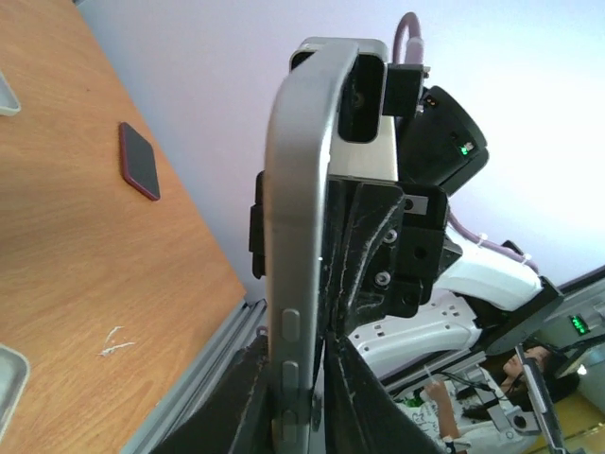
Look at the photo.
Please tell me the depth of the surface at (74,381) as seen from the camera.
From where the picture was taken, the surface at (74,381) is about 300 mm away.
Judge whether the surface at (193,57) lies more than 300 mm away from the camera. (Y/N)
Y
Length of the straight line joining the surface at (250,304) and the surface at (338,318)?
The vector from the surface at (250,304) to the surface at (338,318) has a length of 622 mm.
Give me the range from the camera to the surface at (338,318).
Looking through the camera, the surface at (338,318) is about 123 mm away.
